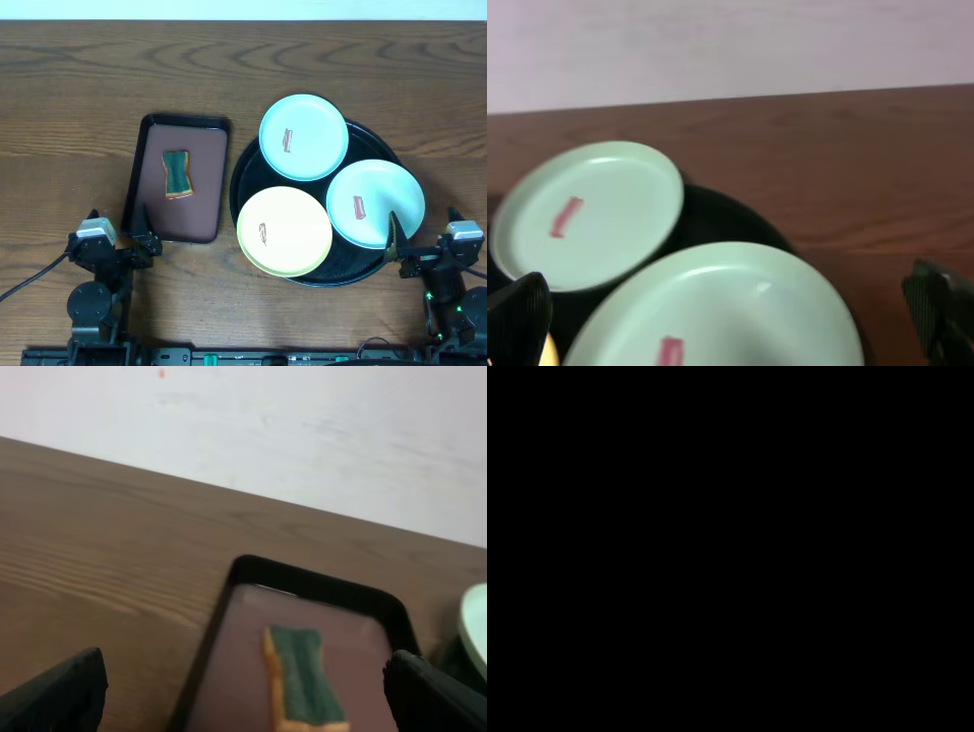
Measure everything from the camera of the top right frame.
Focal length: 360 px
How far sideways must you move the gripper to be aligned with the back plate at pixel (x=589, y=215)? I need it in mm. 132 to the left
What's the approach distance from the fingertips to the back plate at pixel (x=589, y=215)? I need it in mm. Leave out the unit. 239
